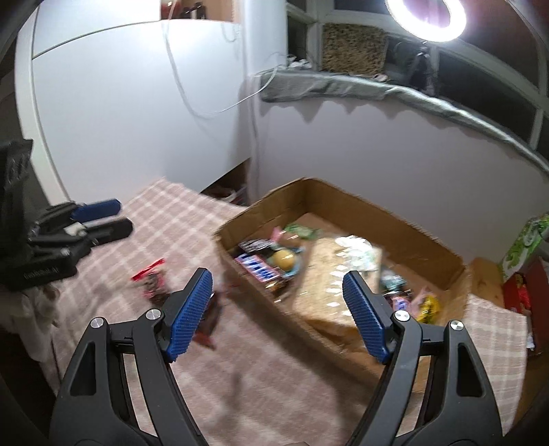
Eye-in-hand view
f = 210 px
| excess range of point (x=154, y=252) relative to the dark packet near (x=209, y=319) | 8.8 centimetres |
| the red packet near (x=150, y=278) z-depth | 21.3 centimetres |
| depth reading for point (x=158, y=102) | 38.9 centimetres |
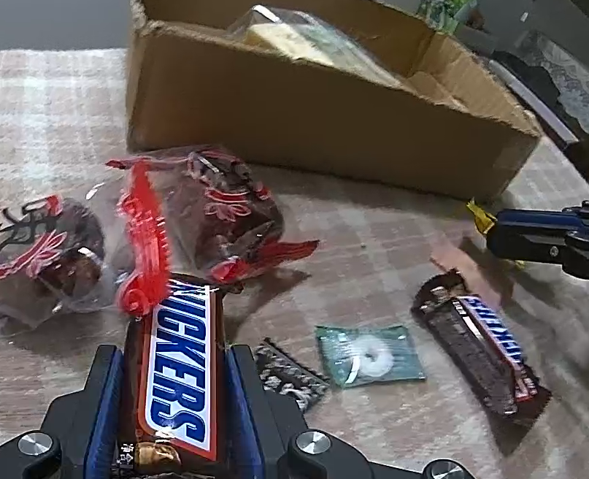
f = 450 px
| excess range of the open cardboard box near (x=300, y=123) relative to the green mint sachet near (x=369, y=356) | 3.8 centimetres |
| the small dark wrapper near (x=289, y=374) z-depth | 15.1 centimetres |
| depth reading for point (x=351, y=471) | 7.4 centimetres |
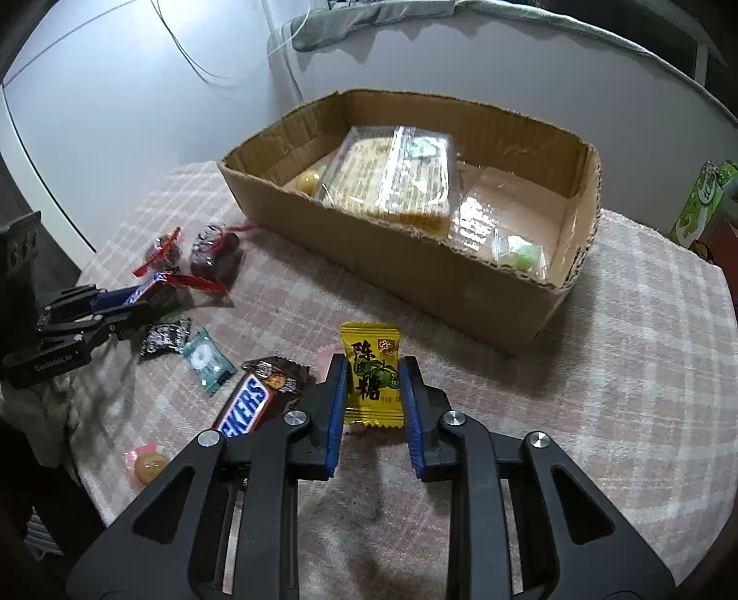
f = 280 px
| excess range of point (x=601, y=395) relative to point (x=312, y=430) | 3.3 centimetres |
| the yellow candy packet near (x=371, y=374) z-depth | 12.5 centimetres |
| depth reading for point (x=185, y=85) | 35.4 centimetres |
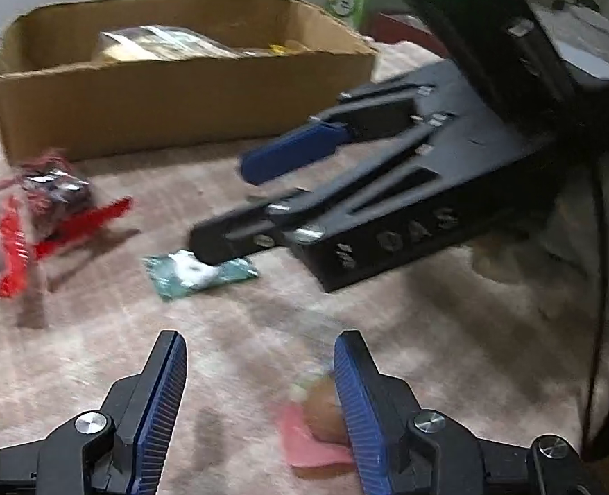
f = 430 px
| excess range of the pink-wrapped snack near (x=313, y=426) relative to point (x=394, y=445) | 6.5 centimetres |
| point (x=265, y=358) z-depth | 16.3 centimetres |
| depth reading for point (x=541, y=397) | 16.9 centimetres |
